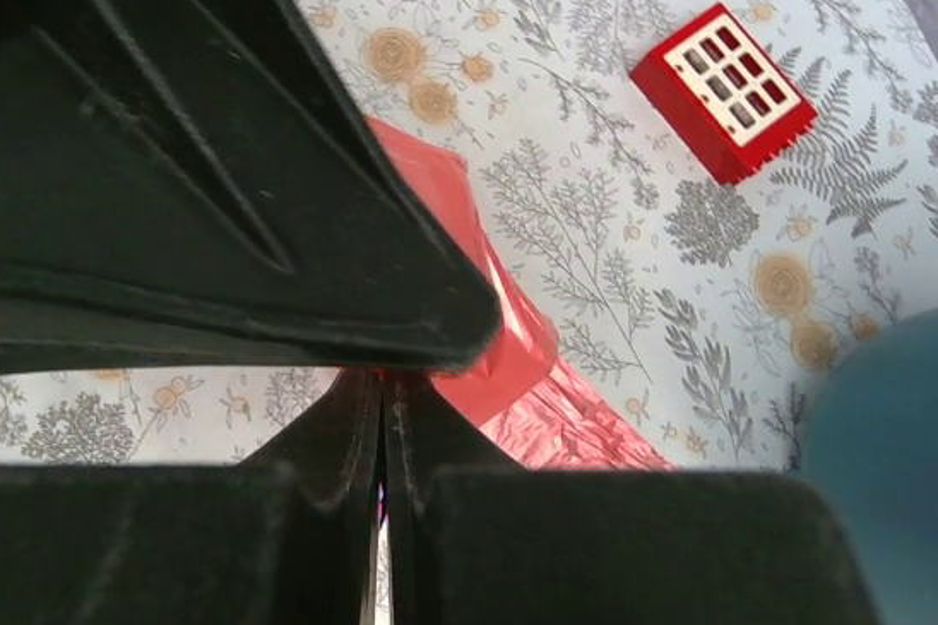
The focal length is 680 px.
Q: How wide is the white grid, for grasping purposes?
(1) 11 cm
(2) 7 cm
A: (2) 7 cm
